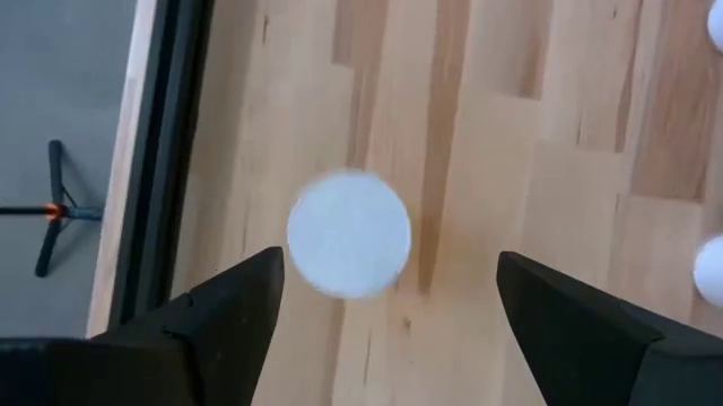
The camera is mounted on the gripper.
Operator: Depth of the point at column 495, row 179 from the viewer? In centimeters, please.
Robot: 19.3
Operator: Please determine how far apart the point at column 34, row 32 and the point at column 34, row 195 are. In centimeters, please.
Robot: 49.3
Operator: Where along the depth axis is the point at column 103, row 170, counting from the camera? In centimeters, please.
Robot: 107.7
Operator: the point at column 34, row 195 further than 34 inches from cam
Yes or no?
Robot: yes
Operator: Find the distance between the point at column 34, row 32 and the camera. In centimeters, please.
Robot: 109.3
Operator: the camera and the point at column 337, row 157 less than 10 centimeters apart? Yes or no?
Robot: no
